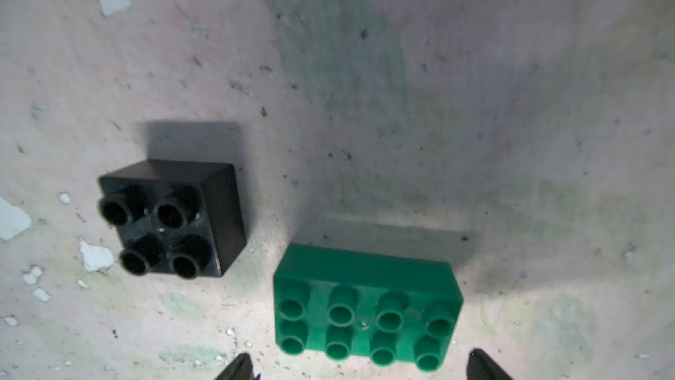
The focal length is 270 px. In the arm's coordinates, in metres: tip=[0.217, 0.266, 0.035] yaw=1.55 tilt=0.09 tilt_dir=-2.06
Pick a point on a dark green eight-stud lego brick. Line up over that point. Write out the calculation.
Dark green eight-stud lego brick: pixel (366, 309)
Where the gripper would land: (357, 351)
Offset right in the picture ≈ 0.004 m
Offset up in the picture ≈ 0.019 m
Picture right, in the arm's axes = (cos(yaw), sin(yaw)) = (cos(1.55), sin(1.55)) = (0.021, 1.000)
Picture up, in the arm's axes = (-sin(yaw), cos(yaw)) = (-1.000, 0.021)
Move = offset right × picture right + offset up × picture up = 0.004 × (0.021, 1.000) + 0.019 × (-1.000, 0.021) = (-0.019, 0.004) m
Goal = tip + move = (0.217, 0.266) + (-0.019, 0.004) = (0.198, 0.270) m
Distance to move = √((-0.019)² + 0.004²) = 0.019 m
Lined up before the move (within 0.02 m)? 0.019 < 0.02, so yes
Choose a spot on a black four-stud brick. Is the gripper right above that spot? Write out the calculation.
Black four-stud brick: pixel (169, 218)
Where the gripper would land: (357, 351)
Offset right in the picture ≈ -0.057 m
Offset up in the picture ≈ 0.050 m
Picture right, in the arm's axes = (cos(yaw), sin(yaw)) = (cos(1.55), sin(1.55)) = (0.021, 1.000)
Picture up, in the arm's axes = (-sin(yaw), cos(yaw)) = (-1.000, 0.021)
Move = offset right × picture right + offset up × picture up = -0.057 × (0.021, 1.000) + 0.050 × (-1.000, 0.021) = (-0.051, -0.056) m
Goal = tip + move = (0.217, 0.266) + (-0.051, -0.056) = (0.166, 0.210) m
Distance to move = √((-0.051)² + (-0.056)²) = 0.076 m
Lined up (within 0.02 m)? 0.076 ≥ 0.02, so no
